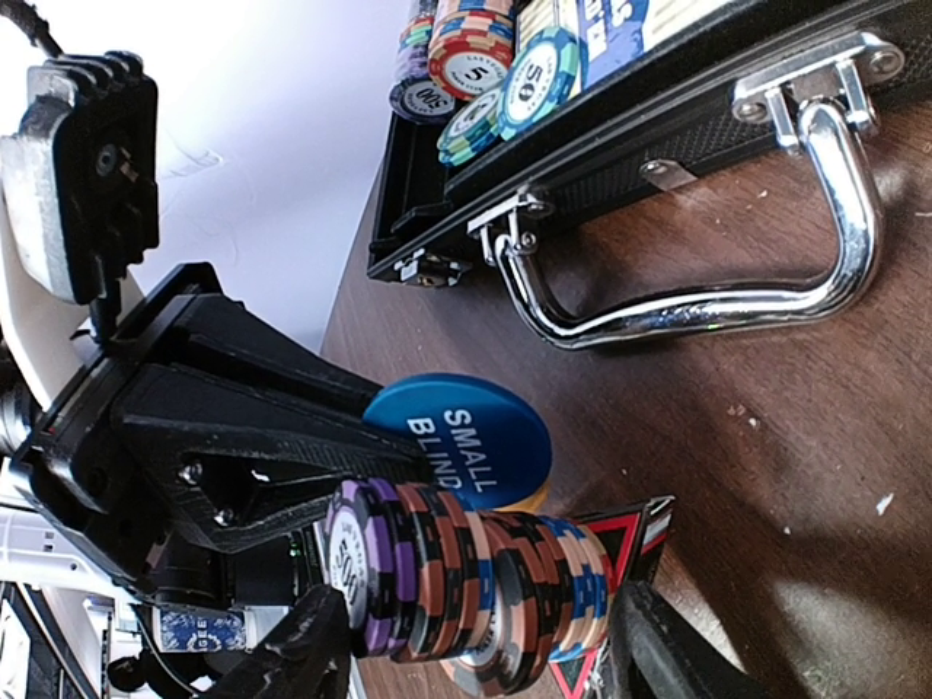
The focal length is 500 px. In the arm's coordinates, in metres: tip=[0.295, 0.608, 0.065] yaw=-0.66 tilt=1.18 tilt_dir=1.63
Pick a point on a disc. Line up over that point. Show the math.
Disc: at (399, 523)
Where the gripper would land: (480, 610)
Error right in the picture ≈ 0.003 m
Error up in the picture ≈ 0.019 m
Picture right, in the arm's axes = (cos(yaw), sin(yaw)) = (cos(-0.66), sin(-0.66)) = (0.790, -0.613)
Picture up, in the arm's axes = (-sin(yaw), cos(yaw)) = (0.613, 0.790)
Move = error right · picture right + error up · picture up = 0.003 · (0.790, -0.613) + 0.019 · (0.613, 0.790) = (0.014, 0.013) m
Goal = tip + move = (0.295, 0.608) + (0.014, 0.013) = (0.309, 0.621) m
Length of the move = √(0.014² + 0.013²) = 0.019 m
Lined up before the move (within 0.02 m)? 0.019 < 0.02, so yes
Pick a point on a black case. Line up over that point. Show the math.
Black case: at (664, 108)
Where the gripper would land: (480, 610)
Error right in the picture ≈ 0.056 m
Error up in the picture ≈ 0.092 m
Picture right, in the arm's axes = (cos(yaw), sin(yaw)) = (cos(-0.66), sin(-0.66)) = (0.790, -0.613)
Picture up, in the arm's axes = (-sin(yaw), cos(yaw)) = (0.613, 0.790)
Move = error right · picture right + error up · picture up = 0.056 · (0.790, -0.613) + 0.092 · (0.613, 0.790) = (0.101, 0.038) m
Goal = tip + move = (0.295, 0.608) + (0.101, 0.038) = (0.396, 0.646) m
Length of the move = √(0.101² + 0.038²) = 0.108 m
Lined up before the move (within 0.02 m)? 0.108 ≥ 0.02, so no
